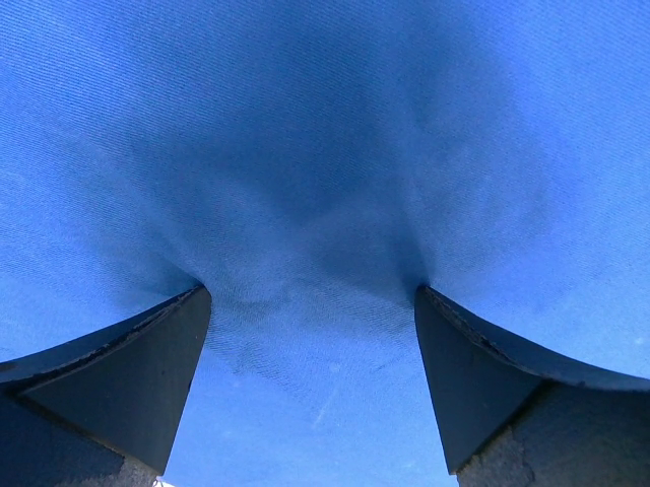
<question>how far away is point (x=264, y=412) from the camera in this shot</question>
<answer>0.193 m</answer>
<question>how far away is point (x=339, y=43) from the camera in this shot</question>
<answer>0.096 m</answer>
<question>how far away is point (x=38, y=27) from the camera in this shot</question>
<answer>0.093 m</answer>
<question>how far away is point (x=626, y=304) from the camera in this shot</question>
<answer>0.150 m</answer>
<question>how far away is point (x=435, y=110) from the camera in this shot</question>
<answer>0.106 m</answer>
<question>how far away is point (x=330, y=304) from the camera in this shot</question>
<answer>0.149 m</answer>
